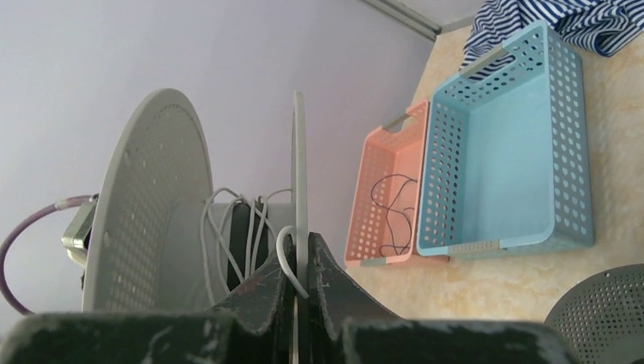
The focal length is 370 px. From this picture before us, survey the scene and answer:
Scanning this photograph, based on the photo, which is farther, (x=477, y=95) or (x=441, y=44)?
(x=441, y=44)

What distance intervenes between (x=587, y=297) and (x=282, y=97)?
2.180 ft

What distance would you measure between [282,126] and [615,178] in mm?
610

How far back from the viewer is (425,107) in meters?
0.672

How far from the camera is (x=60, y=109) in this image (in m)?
0.698

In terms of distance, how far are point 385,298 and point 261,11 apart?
64.3 cm

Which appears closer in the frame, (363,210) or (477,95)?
(477,95)

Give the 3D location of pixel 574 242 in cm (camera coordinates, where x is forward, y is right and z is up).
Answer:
(39.8, 27.0, -6.5)

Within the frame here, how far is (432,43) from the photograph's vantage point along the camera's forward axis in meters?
0.924

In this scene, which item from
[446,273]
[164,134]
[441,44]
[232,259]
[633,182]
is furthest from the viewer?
[441,44]

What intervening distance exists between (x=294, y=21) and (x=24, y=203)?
2.176 feet

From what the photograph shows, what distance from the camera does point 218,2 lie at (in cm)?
75.7

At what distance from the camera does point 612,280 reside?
1.065 feet

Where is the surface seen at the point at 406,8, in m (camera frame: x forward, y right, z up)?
(0.865, 0.194, 0.403)

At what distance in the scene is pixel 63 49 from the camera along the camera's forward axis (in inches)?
26.90

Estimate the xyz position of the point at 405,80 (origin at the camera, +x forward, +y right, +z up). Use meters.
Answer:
(0.921, 0.205, 0.249)

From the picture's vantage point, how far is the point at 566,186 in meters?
0.406

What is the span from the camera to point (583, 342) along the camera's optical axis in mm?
331

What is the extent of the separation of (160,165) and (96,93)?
683mm

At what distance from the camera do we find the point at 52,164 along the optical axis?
2.330ft

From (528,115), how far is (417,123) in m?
0.217

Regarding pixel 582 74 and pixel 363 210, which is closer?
pixel 582 74

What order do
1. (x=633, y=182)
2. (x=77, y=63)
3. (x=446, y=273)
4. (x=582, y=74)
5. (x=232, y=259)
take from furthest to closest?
(x=77, y=63) > (x=446, y=273) > (x=582, y=74) > (x=633, y=182) > (x=232, y=259)
